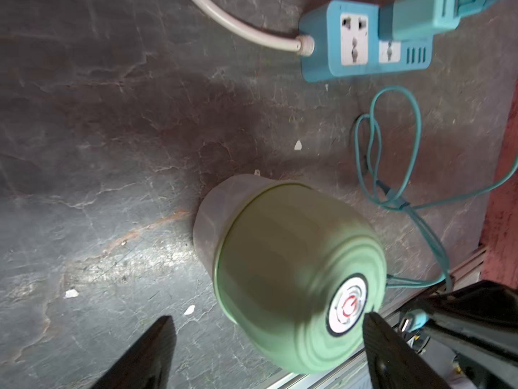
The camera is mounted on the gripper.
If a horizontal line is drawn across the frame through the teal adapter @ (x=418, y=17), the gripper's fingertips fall below it.
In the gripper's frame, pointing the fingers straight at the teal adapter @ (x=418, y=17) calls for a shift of 11 centimetres to the right and 11 centimetres up.
